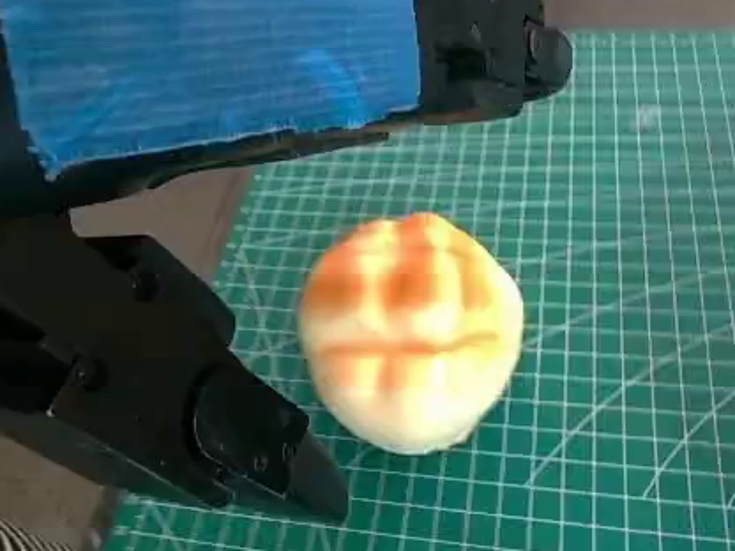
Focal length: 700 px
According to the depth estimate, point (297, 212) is 30.5 cm from the camera.
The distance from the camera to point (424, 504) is 22.6 cm.
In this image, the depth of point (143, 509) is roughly 24.2 cm.
